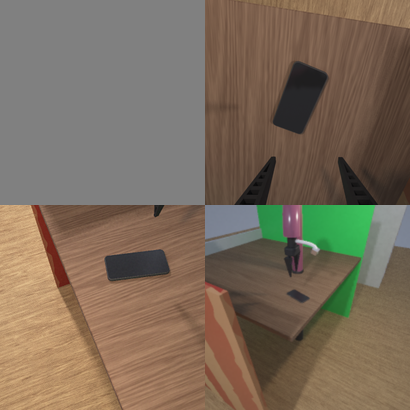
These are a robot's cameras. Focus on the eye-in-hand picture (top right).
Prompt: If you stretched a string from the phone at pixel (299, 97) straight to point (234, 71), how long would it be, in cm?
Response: ~13.4 centimeters

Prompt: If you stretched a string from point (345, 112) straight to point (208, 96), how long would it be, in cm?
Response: ~28.1 centimeters

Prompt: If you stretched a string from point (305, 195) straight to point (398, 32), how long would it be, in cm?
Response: ~42.0 centimeters

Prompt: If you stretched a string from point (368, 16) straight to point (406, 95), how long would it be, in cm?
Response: ~82.5 centimeters

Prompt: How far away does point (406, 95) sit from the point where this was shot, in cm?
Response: ~29.0 centimeters

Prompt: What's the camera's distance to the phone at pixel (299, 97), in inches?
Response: ~11.4 inches

